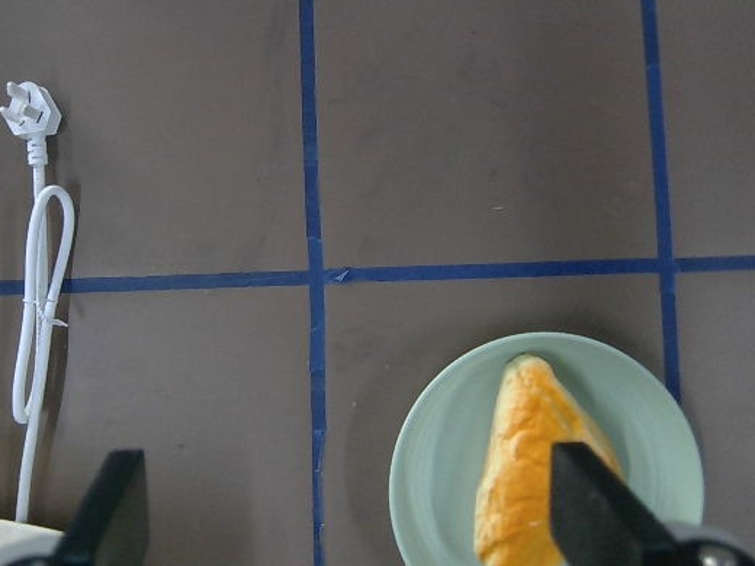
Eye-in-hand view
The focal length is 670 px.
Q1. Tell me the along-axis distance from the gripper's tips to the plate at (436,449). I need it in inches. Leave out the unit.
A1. 11

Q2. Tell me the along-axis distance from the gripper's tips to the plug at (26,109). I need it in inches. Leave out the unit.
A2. 11

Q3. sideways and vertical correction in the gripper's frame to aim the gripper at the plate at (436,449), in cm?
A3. right: 8 and down: 12

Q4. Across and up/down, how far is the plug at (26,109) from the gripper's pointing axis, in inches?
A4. left: 7 and up: 4

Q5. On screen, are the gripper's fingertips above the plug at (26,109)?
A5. no

